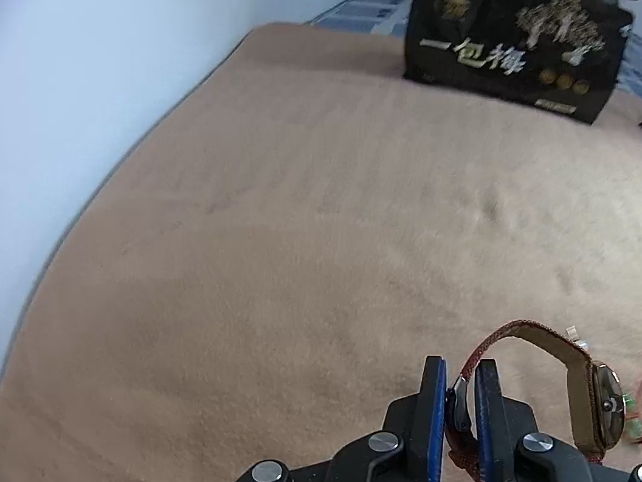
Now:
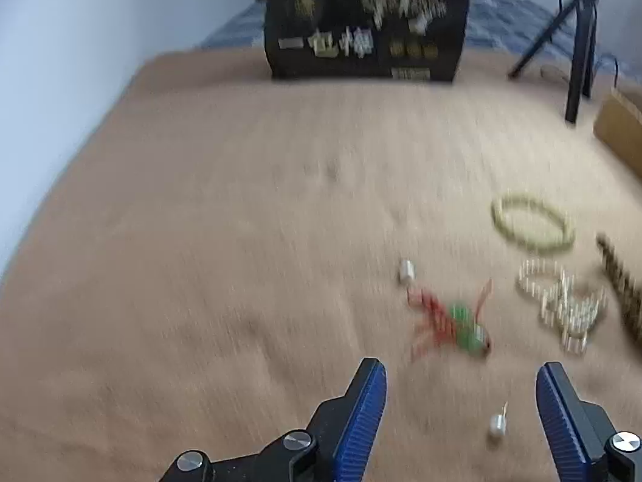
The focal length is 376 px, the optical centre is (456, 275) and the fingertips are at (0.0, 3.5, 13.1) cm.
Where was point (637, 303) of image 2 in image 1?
out of view
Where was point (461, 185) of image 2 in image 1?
[619, 252]
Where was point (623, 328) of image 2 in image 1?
out of view
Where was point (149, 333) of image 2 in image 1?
[264, 369]
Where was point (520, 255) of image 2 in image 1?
out of view
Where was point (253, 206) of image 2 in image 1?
[404, 232]
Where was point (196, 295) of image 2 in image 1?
[332, 335]
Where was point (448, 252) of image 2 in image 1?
[612, 329]
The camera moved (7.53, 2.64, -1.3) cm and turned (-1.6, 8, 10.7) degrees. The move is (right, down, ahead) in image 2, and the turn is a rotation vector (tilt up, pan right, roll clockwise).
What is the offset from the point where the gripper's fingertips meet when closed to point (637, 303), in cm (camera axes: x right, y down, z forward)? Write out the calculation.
Same point in image 1: out of view, so can't triangulate
Estimated depth ≈ 23.5 cm
Right of the camera ≈ 12.3 cm
Down from the camera ≈ 2.0 cm
From the fingertips = (right, down, depth) − fingertips = (12.3, 2.0, 23.5) − (0.0, 3.5, 13.1) = (12.3, -1.5, 10.4) cm
Would the fingertips close on that exact spot? no
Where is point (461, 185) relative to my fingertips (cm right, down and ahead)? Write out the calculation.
Same point in image 1: (619, 252)
Lens distortion: too large to triangulate
Estimated depth ≈ 28.8 cm
Right of the camera = (x − centre x) × depth ÷ focal length = (461 − 456) × 28.8 ÷ 376 = 0.4 cm
Down from the camera = (y − centre y) × depth ÷ focal length = (185 − 275) × 28.8 ÷ 376 = -6.9 cm
From the fingertips = (right, down, depth) − fingertips = (0.4, -6.9, 28.8) − (0.0, 3.5, 13.1) = (0.4, -10.4, 15.7) cm
Would the fingertips close on that exact spot? no
